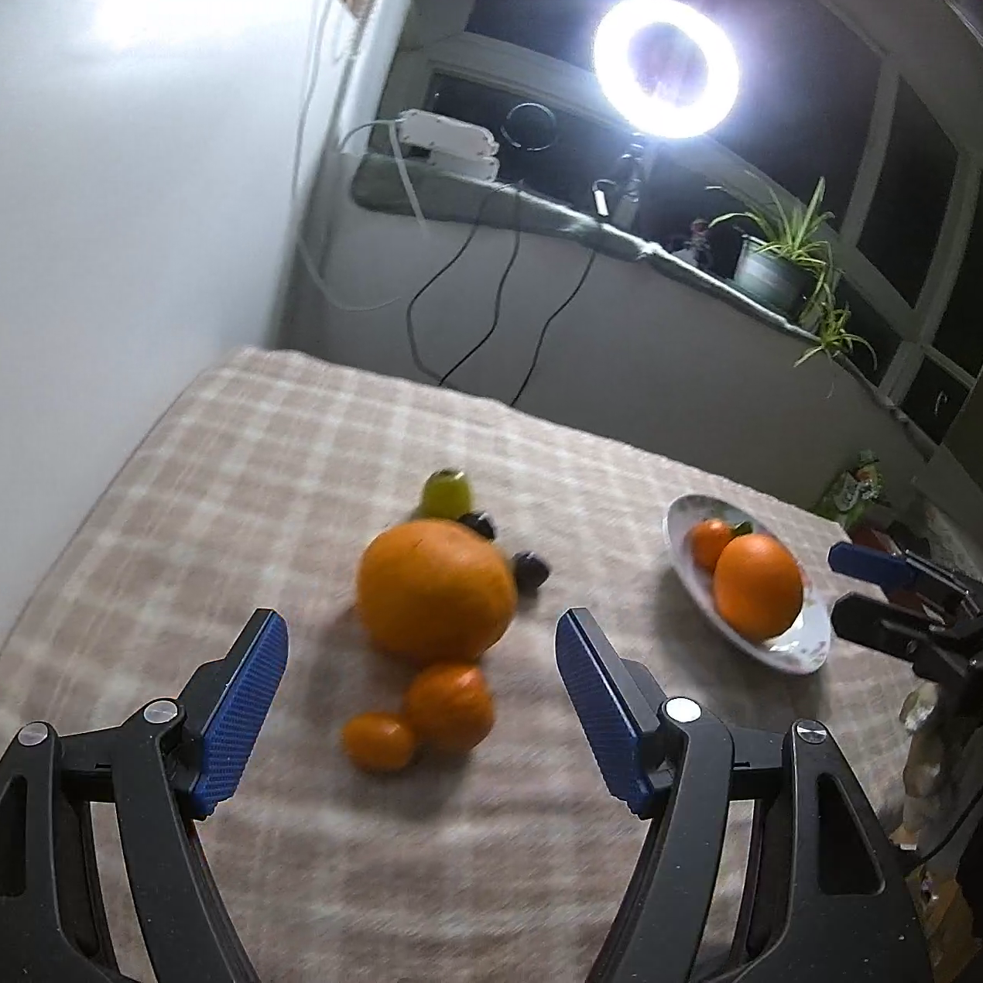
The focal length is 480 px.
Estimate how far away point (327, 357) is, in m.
0.701
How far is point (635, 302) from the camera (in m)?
0.623
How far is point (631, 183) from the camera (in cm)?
61.6
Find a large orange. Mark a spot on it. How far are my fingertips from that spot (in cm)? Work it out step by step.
Where the fingertips would meet: at (421, 616), depth ≈ 13.1 cm
Large orange: at (437, 593), depth ≈ 18.7 cm
Forward = object depth − fingertip depth = 18.7 − 13.1 = 5.6 cm
Right of the fingertips ≈ 0.7 cm
Down from the fingertips ≈ 0.5 cm
Total distance = √(forward² + right² + down²) = √(5.6² + 0.7² + 0.5²) = 5.7 cm
